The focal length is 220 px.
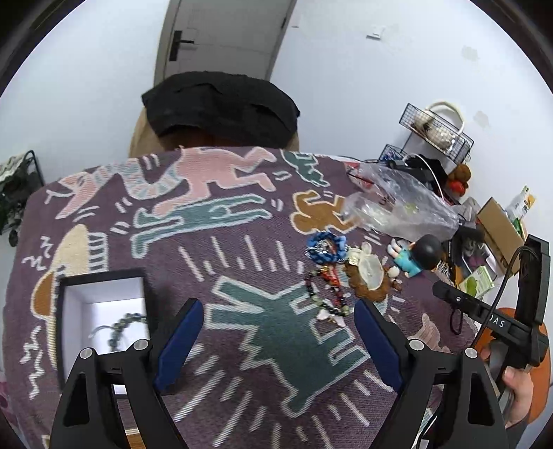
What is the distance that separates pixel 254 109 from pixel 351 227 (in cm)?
42.8

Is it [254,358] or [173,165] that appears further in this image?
[173,165]

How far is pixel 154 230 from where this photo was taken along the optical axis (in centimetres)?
26.8

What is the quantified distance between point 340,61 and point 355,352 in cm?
128.1

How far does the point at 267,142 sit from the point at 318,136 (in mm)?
716

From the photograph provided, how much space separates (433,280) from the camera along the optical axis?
0.350 metres

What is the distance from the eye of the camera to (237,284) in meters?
0.249

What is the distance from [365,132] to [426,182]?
0.602 m

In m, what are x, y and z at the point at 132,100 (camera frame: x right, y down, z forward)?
(-0.957, -0.858, 1.033)

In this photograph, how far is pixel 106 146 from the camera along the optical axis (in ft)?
3.707

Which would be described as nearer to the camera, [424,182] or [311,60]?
[424,182]

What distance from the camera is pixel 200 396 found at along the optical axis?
0.476 feet

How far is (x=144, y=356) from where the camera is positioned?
2.32 inches

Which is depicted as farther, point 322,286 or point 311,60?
point 311,60

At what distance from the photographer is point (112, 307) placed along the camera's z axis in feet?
0.569

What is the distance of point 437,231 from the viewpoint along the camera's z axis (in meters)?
0.345

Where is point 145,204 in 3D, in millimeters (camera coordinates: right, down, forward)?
(-208, -36, 298)
